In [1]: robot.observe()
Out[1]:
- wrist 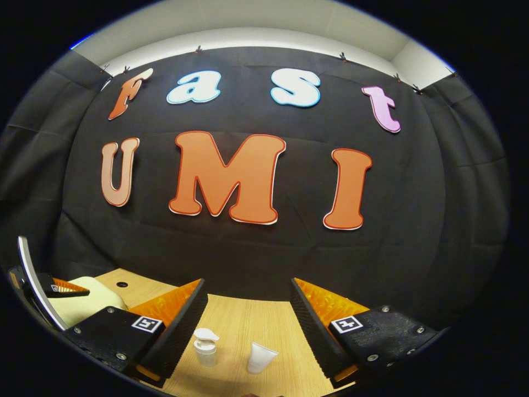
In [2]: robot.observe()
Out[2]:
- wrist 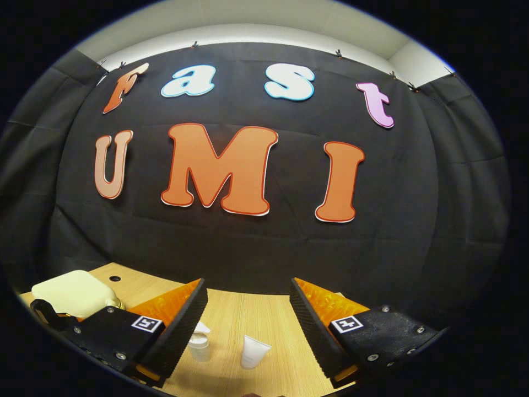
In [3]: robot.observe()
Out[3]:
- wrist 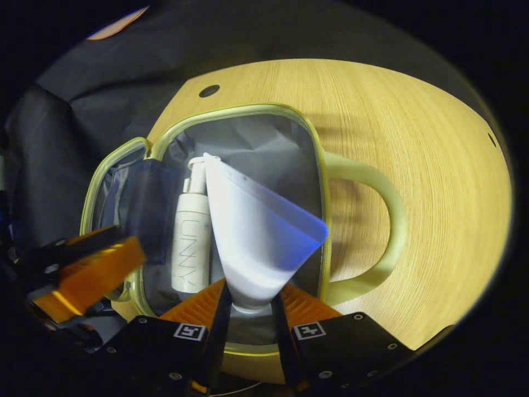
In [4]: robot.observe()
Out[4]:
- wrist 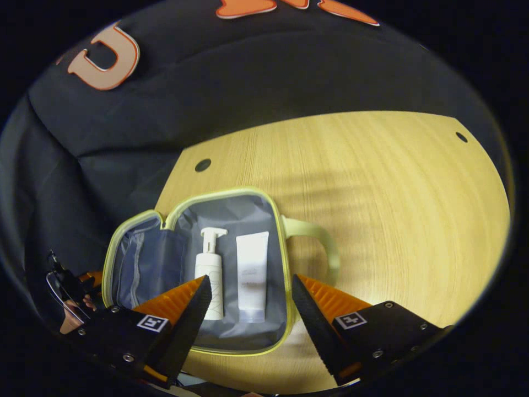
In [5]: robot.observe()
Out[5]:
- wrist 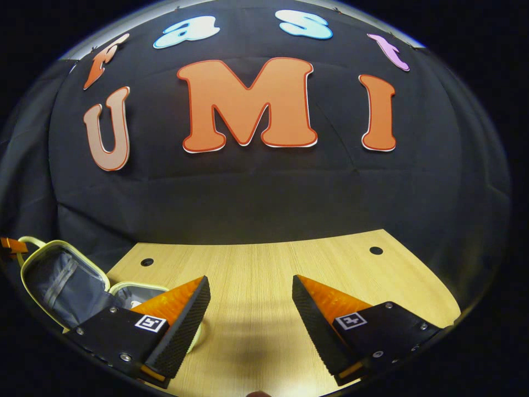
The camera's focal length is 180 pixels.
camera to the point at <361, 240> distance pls It's roughly 60.4 cm from the lens.
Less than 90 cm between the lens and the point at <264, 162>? yes
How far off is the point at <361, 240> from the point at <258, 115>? My estimate is 60.8 cm.
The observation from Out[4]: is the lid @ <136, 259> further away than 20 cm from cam yes
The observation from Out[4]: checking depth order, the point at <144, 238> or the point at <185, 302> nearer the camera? It looks like the point at <185, 302> is nearer.
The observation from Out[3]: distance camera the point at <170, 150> I'd say 20.6 cm.
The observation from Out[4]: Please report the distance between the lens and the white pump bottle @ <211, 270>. I'd say 23.3 cm.
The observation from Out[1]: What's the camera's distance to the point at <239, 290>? I'd estimate 58.6 cm.
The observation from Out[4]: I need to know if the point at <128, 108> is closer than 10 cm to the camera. no
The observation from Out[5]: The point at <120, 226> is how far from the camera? Maybe 54.4 cm.
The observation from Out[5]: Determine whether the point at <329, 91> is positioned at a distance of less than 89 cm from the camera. yes
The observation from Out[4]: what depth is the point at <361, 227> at Approximately 25.3 cm.
